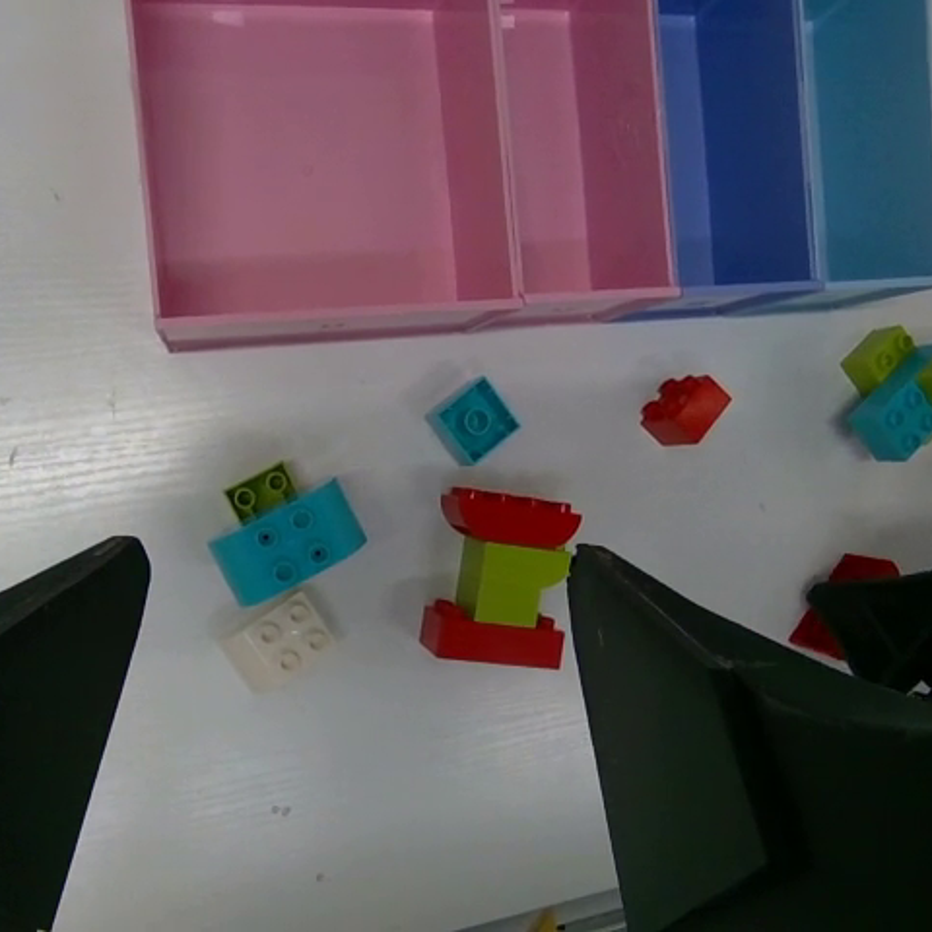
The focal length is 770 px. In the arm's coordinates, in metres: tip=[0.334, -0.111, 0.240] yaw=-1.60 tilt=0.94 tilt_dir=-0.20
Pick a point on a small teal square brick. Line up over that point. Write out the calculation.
Small teal square brick: at (470, 422)
Spot straight below the gripper: (272, 527)
Gap right in the picture: about 0.102 m
Gap up in the picture: about 0.051 m
Picture right, in the arm's axes = (cos(yaw), sin(yaw)) = (cos(-1.60), sin(-1.60)) = (-0.029, -1.000)
Picture up, in the arm's axes = (-sin(yaw), cos(yaw)) = (1.000, -0.029)
Move = gap right * picture right + gap up * picture up = 0.102 * (-0.029, -1.000) + 0.051 * (1.000, -0.029) = (0.048, -0.103) m
Goal = tip + move = (0.334, -0.111) + (0.048, -0.103) = (0.382, -0.214) m
Distance to move = sqrt(0.048^2 + (-0.103)^2) = 0.114 m
Lined up already (within 0.02 m)? 0.114 >= 0.02, so no
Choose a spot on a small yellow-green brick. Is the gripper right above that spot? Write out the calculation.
Small yellow-green brick: at (886, 348)
Spot straight below the gripper: (272, 527)
Gap right in the picture: about 0.341 m
Gap up in the picture: about 0.099 m
Picture right, in the arm's axes = (cos(yaw), sin(yaw)) = (cos(-1.60), sin(-1.60)) = (-0.029, -1.000)
Picture up, in the arm's axes = (-sin(yaw), cos(yaw)) = (1.000, -0.029)
Move = gap right * picture right + gap up * picture up = 0.341 * (-0.029, -1.000) + 0.099 * (1.000, -0.029) = (0.089, -0.344) m
Goal = tip + move = (0.334, -0.111) + (0.089, -0.344) = (0.423, -0.455) m
Distance to move = sqrt(0.089^2 + (-0.344)^2) = 0.355 m
Lined up (within 0.02 m)? 0.355 >= 0.02, so no
